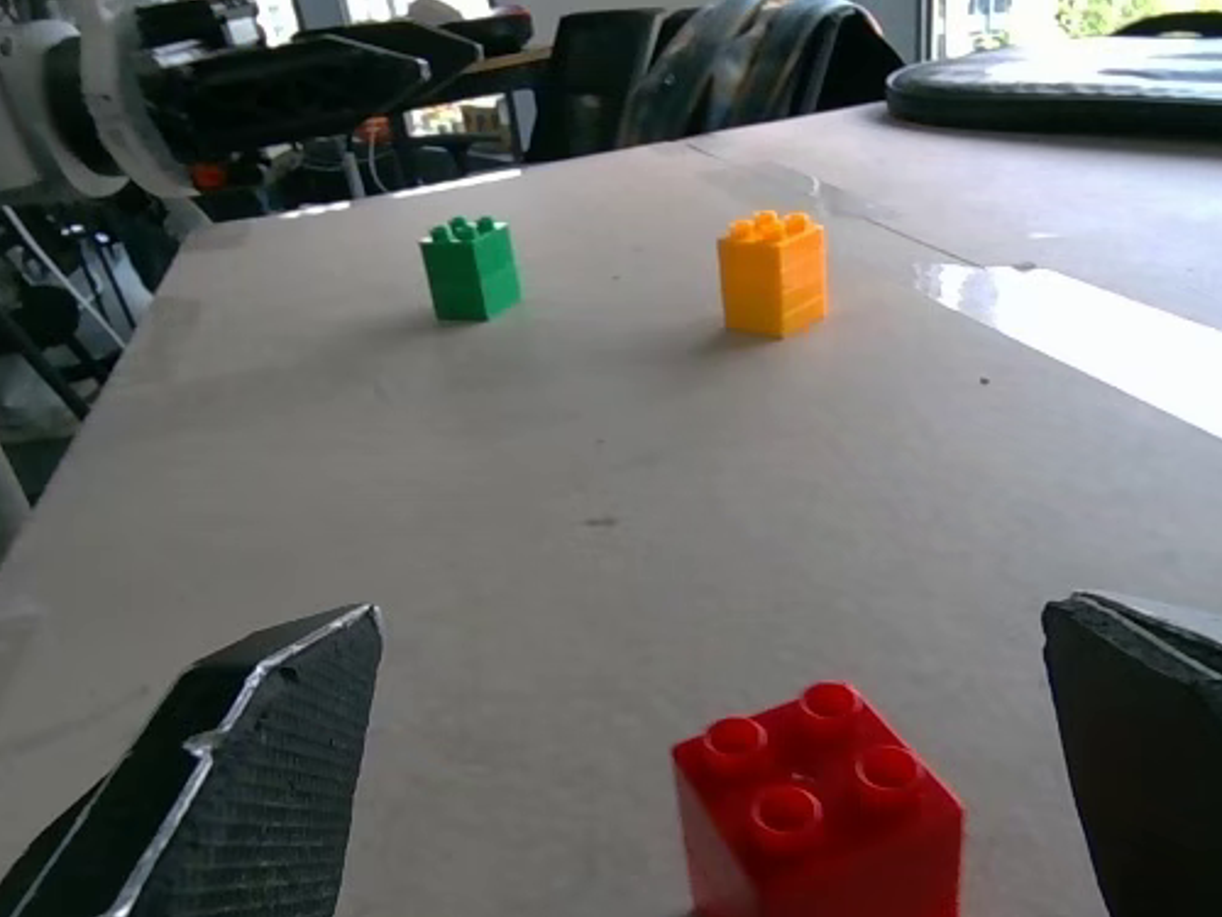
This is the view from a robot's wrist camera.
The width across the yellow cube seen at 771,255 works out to 4.0 cm.
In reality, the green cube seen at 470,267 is 4.0 cm wide.
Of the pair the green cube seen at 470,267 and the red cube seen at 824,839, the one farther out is the green cube.
